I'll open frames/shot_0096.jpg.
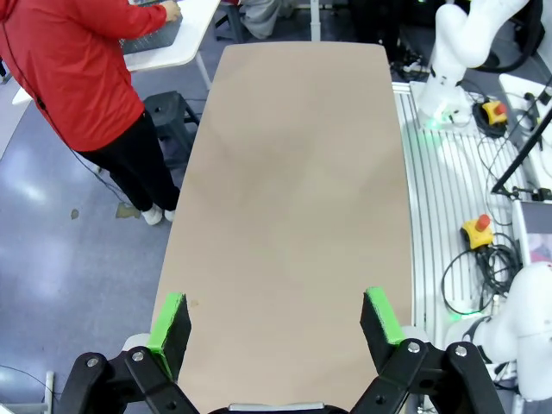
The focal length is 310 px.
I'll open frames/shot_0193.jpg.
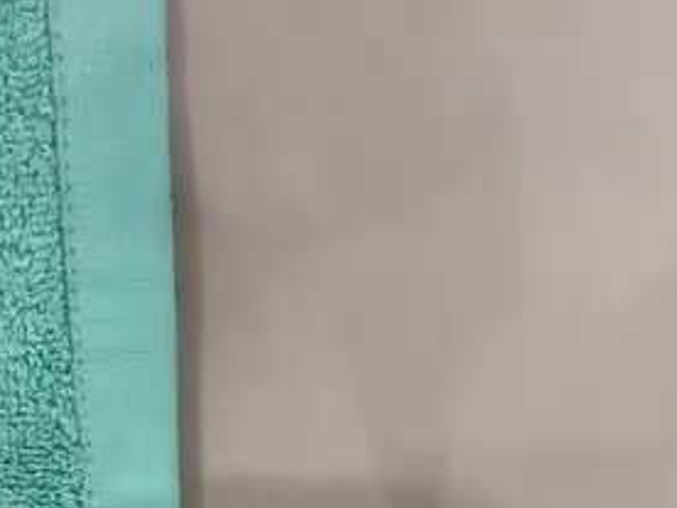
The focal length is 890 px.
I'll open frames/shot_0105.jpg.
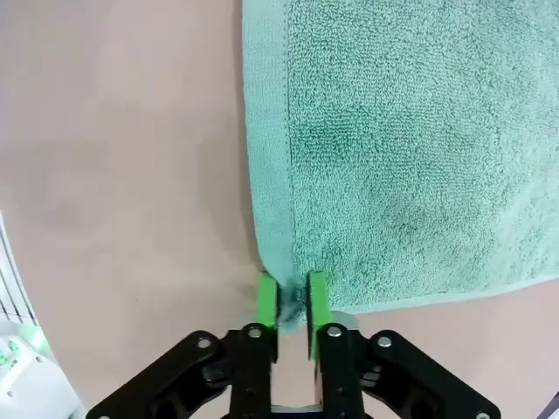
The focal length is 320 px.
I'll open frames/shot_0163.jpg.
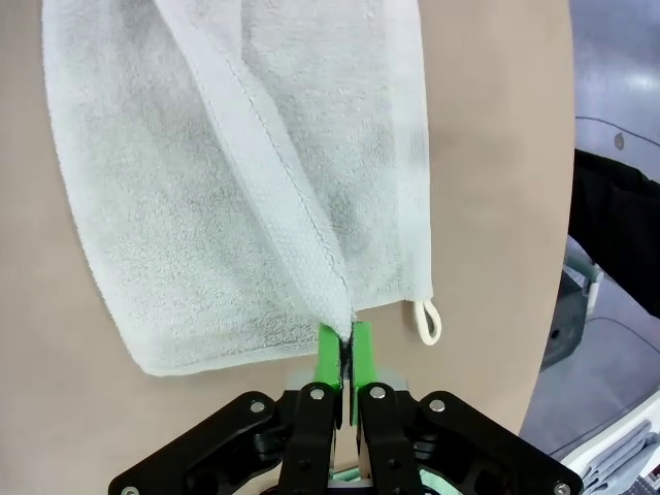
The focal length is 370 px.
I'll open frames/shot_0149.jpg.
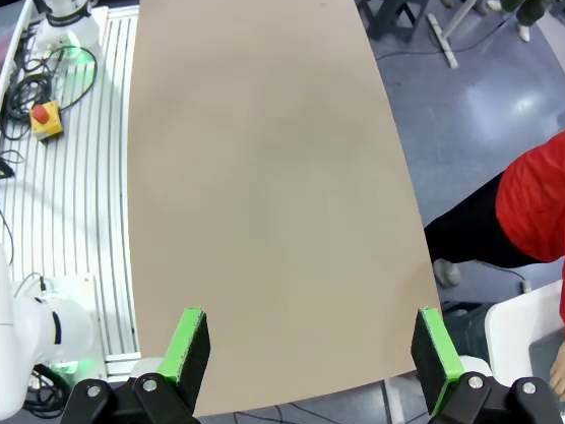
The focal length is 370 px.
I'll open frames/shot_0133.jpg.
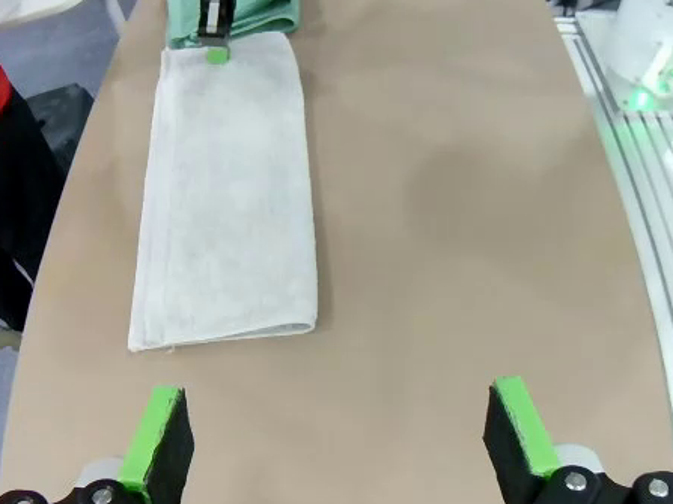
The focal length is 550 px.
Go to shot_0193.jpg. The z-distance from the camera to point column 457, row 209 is 0.144 metres.
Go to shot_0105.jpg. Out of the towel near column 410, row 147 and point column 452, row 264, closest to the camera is the towel near column 410, row 147.
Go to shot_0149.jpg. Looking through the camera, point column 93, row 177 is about 0.806 metres away.
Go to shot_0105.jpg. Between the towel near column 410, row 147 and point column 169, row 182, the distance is 0.109 metres.
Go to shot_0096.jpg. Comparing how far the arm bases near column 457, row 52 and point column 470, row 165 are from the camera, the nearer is the arm bases near column 457, row 52.
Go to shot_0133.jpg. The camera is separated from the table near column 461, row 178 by 0.524 metres.
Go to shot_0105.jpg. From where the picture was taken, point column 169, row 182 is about 0.133 metres away.
